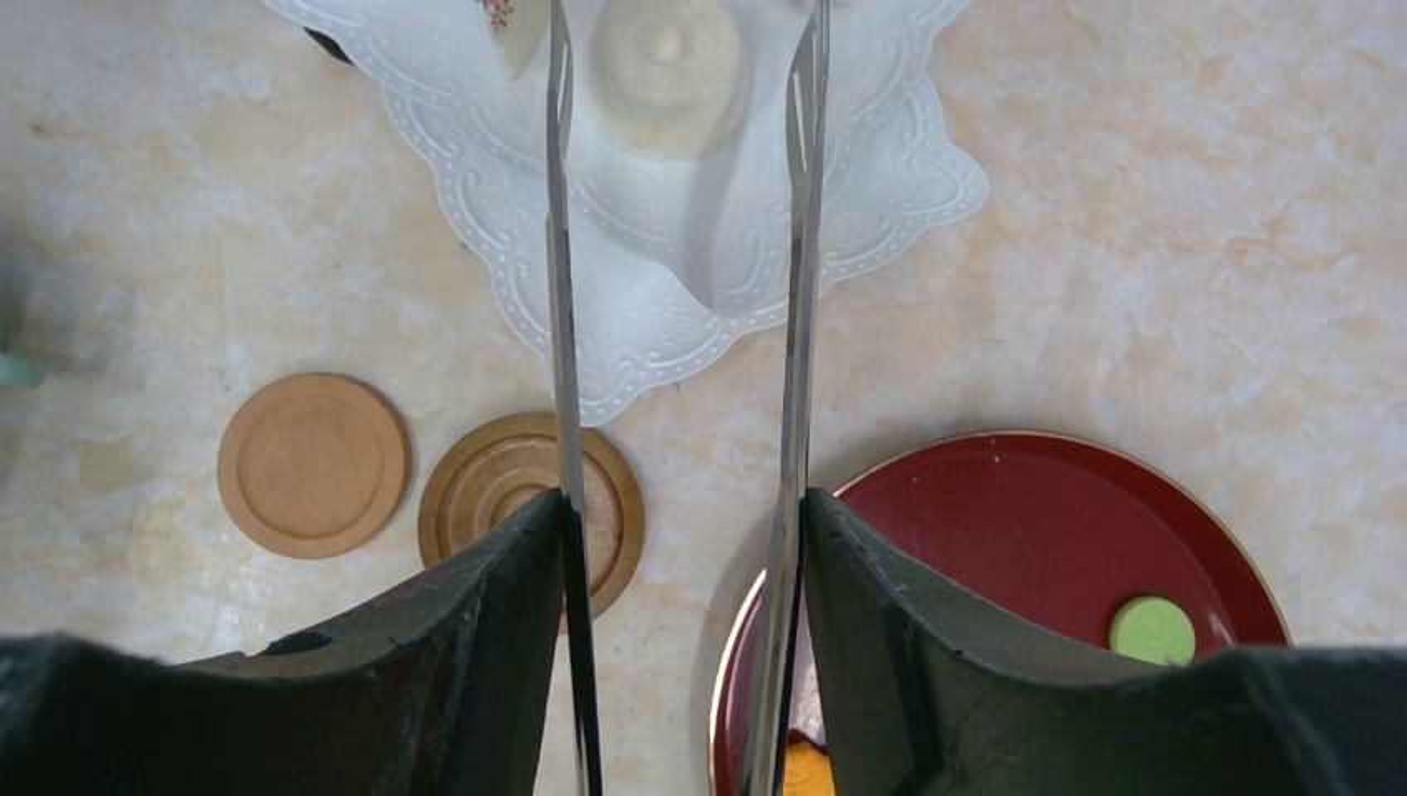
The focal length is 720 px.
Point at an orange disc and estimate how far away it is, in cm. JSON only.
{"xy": [314, 446], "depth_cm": 34.7}
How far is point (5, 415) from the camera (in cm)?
34.3
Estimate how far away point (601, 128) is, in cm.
23.5
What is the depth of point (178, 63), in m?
0.360
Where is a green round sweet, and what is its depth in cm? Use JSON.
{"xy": [1150, 629], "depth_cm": 37.2}
